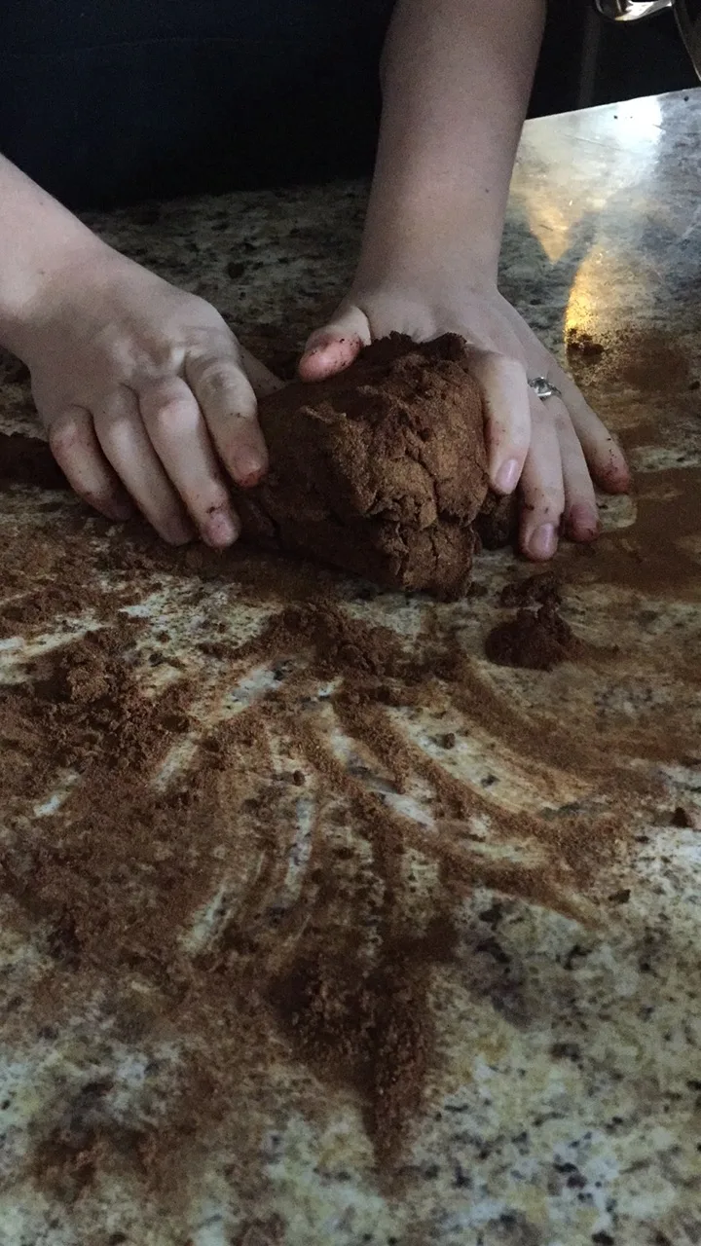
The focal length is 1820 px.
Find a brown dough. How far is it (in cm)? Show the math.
Position in the image: (378, 466)
Endpoints: (313, 556), (462, 344)
Apparent size = √((462 - 313)² + (556 - 344)²) = 259 px
True size ≈ 10.5 cm
Distance from the camera = focal length · true size / apparent size = 1820 · 10.5 / 259 = 73.8 cm
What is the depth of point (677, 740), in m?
0.681
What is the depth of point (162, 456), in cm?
77.1
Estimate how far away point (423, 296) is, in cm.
82.6
